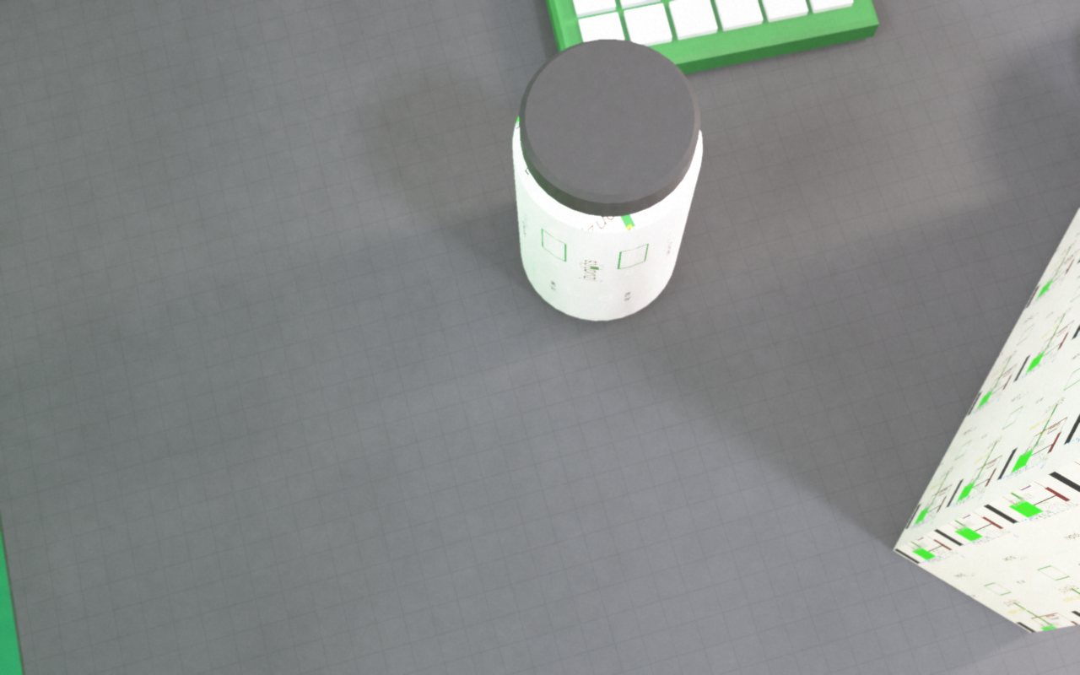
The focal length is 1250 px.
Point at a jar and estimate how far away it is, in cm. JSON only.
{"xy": [605, 175], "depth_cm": 37.9}
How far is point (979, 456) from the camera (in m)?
0.409
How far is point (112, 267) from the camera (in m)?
0.499
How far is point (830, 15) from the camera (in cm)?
51.1
